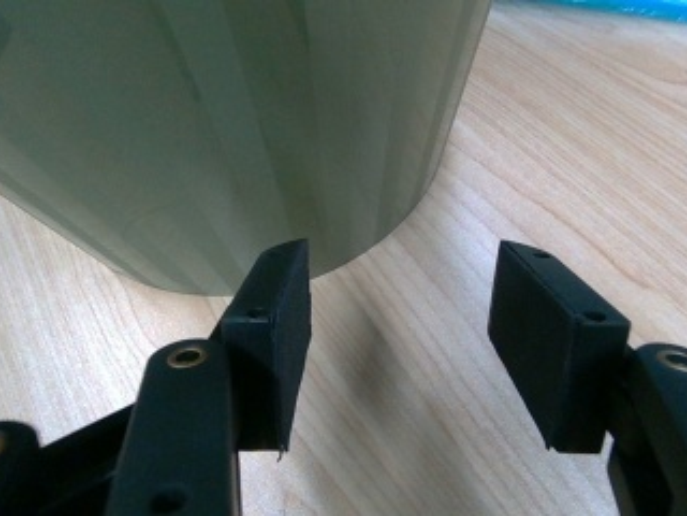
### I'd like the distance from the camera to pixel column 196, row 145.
Estimated at 96 millimetres.

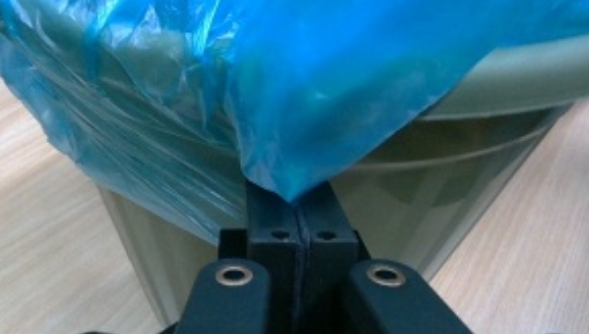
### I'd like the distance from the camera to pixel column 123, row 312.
Estimated at 245 millimetres.

